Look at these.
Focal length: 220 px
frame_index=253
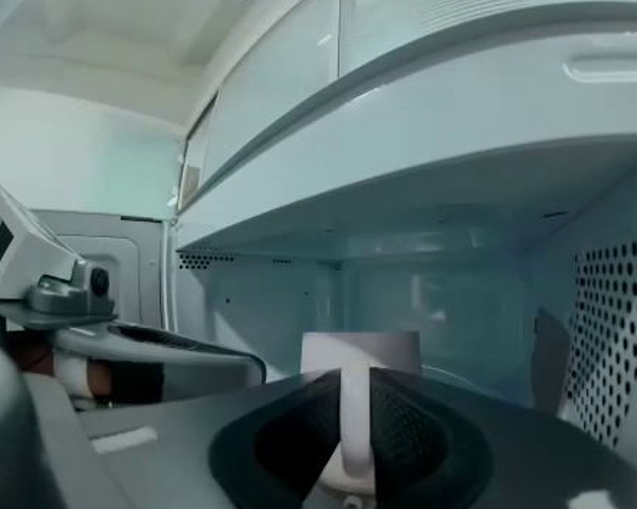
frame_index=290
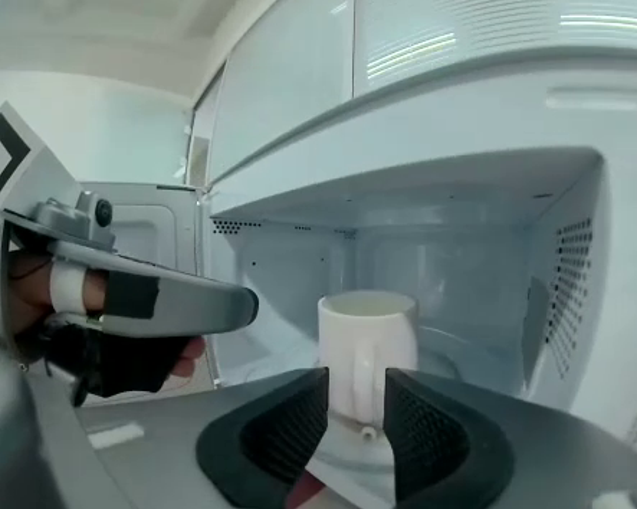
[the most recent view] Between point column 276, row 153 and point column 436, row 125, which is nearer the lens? I'd say point column 436, row 125.
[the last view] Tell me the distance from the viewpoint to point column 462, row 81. It's about 6.1 centimetres away.
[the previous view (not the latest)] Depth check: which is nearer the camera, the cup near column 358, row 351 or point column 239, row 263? I'd say the cup near column 358, row 351.
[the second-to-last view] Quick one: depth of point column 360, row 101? Around 6.7 centimetres.
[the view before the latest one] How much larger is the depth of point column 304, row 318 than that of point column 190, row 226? The gap is 13.6 centimetres.
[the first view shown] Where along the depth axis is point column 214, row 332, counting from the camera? Estimated at 23.2 centimetres.
